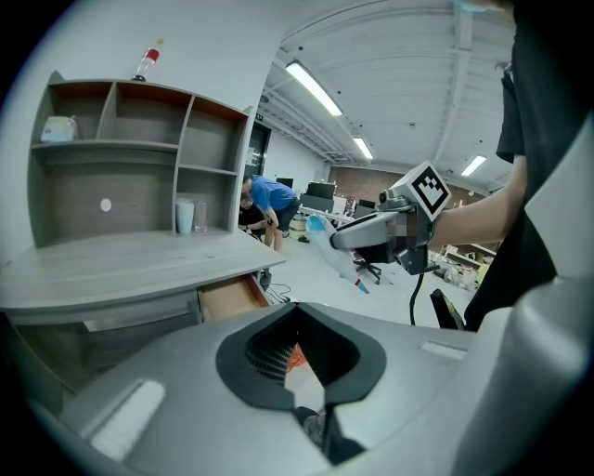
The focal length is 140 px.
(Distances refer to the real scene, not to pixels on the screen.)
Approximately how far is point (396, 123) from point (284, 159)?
3131 millimetres

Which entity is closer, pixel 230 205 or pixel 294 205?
pixel 230 205

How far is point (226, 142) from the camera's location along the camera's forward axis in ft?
1.894

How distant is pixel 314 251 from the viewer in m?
2.663

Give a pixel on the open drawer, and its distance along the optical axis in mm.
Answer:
(232, 297), 425 mm

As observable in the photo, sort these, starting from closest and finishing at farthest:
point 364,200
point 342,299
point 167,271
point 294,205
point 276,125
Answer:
point 167,271 → point 342,299 → point 294,205 → point 276,125 → point 364,200

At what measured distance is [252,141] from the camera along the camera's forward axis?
326.1 cm

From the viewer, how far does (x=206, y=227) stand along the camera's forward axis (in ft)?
1.948

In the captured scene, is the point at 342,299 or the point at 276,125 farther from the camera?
the point at 276,125

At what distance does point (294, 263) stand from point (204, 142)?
181.2 cm

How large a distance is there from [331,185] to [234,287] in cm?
252.1

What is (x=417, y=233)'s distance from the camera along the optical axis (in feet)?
0.494

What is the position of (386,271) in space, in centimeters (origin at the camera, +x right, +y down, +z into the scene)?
(166.5, 67.4, 228.4)

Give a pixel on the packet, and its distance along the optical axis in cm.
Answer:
[326, 249], 20.2 cm

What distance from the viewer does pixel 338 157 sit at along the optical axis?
483.1cm

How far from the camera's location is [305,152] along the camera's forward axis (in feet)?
14.569

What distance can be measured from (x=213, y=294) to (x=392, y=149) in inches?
191.02

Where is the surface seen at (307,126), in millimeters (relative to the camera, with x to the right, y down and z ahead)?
(286, -2768, 3033)

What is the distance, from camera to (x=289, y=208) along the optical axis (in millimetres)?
1681
